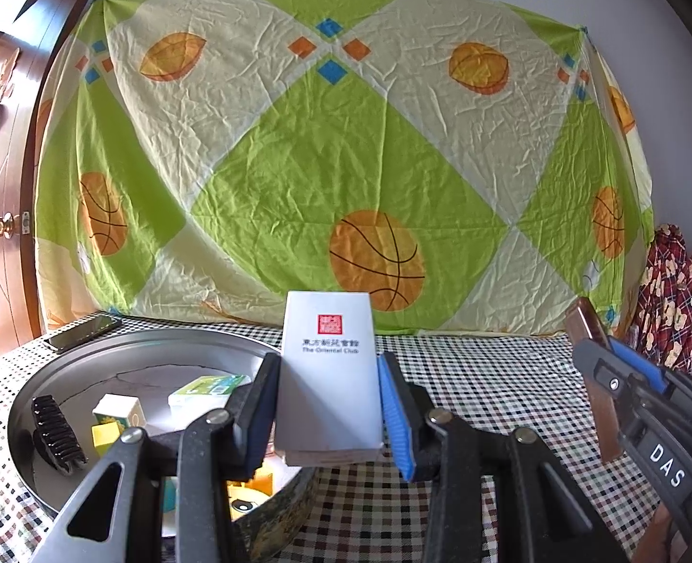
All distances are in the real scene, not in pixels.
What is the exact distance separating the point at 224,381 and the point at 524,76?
27.05 inches

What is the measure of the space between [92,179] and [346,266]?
0.510 meters

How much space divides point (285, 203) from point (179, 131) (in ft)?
0.744

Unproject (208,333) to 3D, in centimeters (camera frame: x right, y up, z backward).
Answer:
(-15.3, -5.8, -29.9)

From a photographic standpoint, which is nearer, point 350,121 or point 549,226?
point 350,121

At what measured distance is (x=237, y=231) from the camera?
0.433m

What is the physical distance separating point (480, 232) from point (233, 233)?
1.310ft

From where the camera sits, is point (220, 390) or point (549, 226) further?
point (549, 226)

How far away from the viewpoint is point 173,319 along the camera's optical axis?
0.459 m

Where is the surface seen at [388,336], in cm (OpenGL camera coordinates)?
(7.5, -9.5, -50.2)

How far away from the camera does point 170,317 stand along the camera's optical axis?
457 millimetres

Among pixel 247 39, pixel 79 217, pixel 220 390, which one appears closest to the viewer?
pixel 220 390

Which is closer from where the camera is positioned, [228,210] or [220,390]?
[220,390]

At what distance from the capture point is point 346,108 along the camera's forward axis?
0.396m

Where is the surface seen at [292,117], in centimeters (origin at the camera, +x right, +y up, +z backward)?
(-7.9, 24.9, -39.3)

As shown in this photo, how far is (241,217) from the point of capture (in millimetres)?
426

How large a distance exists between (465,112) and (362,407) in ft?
1.597

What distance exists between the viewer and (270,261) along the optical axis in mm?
449

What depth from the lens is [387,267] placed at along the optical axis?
1.484 ft

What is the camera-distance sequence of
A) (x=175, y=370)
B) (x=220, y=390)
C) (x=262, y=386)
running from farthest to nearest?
(x=175, y=370) > (x=220, y=390) > (x=262, y=386)

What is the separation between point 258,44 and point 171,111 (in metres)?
0.186

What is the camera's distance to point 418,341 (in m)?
0.483

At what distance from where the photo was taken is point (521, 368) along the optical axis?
0.382 meters
